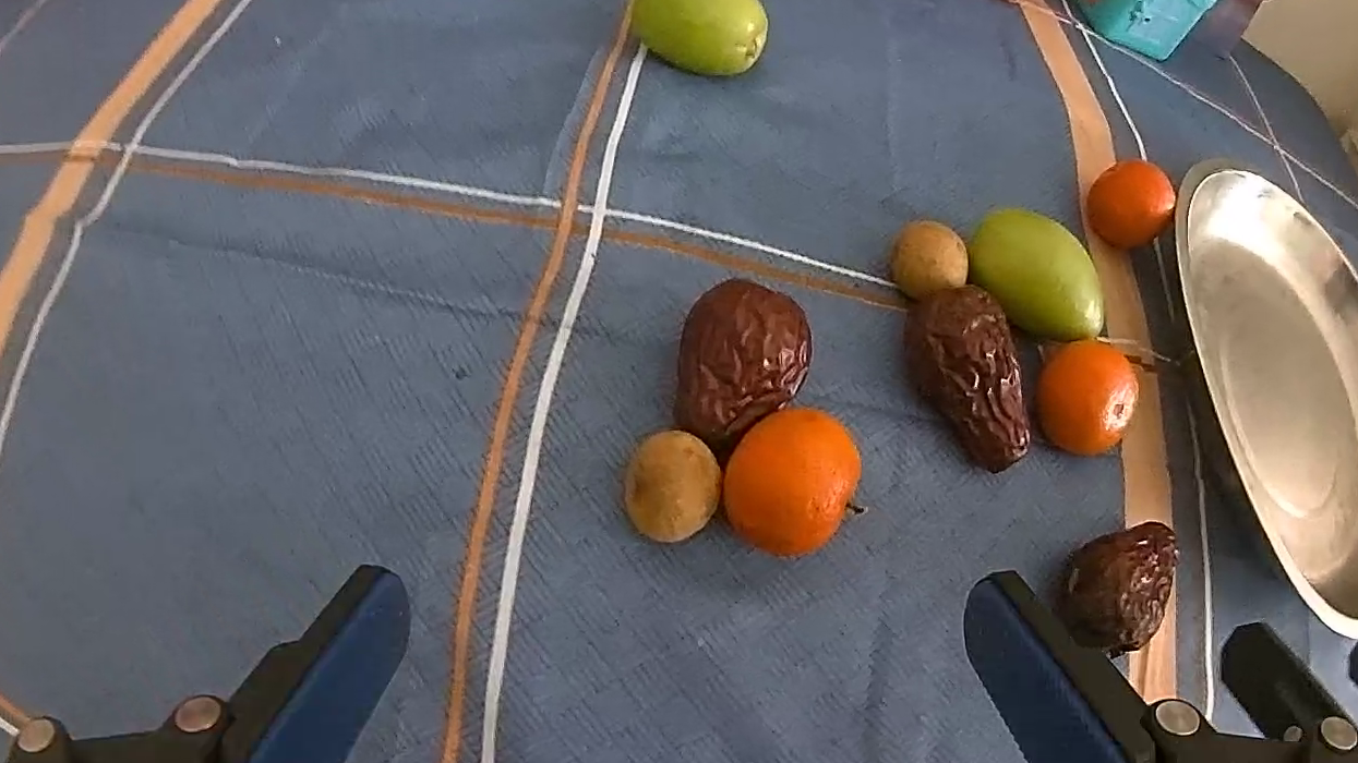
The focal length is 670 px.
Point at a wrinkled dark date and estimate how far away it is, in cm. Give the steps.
Pixel: (742, 358)
Endpoints: (690, 432), (783, 292)
Size in the image = √((783 - 690)² + (432 - 292)²) = 168 px
Actual size ≈ 4.2 cm
Depth = focal length × actual size / size in the image = 670 × 4.2 / 168 = 16.8 cm
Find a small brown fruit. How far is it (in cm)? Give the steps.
Pixel: (673, 486)
Endpoints: (672, 430), (672, 543)
Size in the image = 543 - 430 = 113 px
Actual size ≈ 2.7 cm
Depth = focal length × actual size / size in the image = 670 × 2.7 / 113 = 16.0 cm
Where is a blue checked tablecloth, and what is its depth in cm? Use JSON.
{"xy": [235, 285], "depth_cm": 17.3}
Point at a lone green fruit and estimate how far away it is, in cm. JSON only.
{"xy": [700, 23], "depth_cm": 21.1}
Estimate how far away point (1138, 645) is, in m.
0.14
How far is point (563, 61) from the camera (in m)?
0.23
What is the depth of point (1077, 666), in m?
0.07
